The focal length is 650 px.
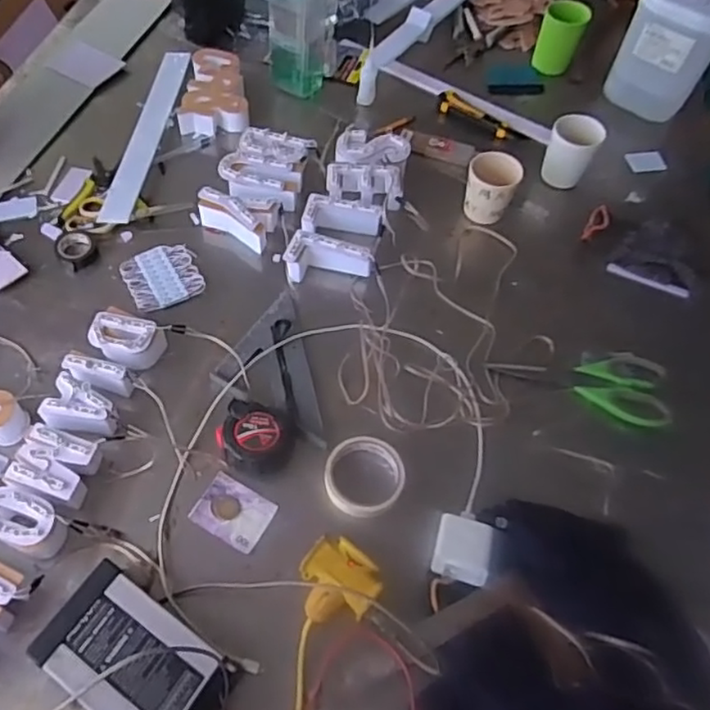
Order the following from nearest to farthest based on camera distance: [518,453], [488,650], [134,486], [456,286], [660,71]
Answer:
[488,650]
[134,486]
[518,453]
[456,286]
[660,71]

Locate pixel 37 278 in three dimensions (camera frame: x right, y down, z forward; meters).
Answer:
(-0.462, -0.112, 0.886)

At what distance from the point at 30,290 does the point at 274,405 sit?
0.41m

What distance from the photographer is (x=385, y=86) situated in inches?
46.27

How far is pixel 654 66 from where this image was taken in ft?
3.73

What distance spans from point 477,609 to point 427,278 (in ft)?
1.45

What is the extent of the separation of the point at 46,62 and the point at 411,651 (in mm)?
1197

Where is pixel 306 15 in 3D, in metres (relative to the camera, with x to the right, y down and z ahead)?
(-0.085, -0.568, 1.064)

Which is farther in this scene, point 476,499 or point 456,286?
point 456,286

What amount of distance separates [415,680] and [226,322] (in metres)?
0.50

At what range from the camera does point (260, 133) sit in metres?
1.03

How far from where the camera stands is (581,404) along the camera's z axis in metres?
0.84

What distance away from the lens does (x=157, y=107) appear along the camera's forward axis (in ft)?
3.53

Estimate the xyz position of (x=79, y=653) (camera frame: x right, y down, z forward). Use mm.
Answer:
(-265, 285, 598)

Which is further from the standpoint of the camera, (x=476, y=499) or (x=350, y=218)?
(x=350, y=218)

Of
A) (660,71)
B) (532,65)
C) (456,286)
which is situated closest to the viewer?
(456,286)

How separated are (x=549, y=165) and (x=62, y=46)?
951mm

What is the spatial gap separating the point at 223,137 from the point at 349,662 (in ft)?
2.74

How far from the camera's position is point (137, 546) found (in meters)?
0.70

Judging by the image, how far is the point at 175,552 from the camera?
70.7cm

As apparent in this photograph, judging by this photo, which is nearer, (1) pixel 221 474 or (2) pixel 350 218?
(1) pixel 221 474

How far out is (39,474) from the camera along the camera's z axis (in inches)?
27.11

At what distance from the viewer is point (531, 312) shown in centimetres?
92.3
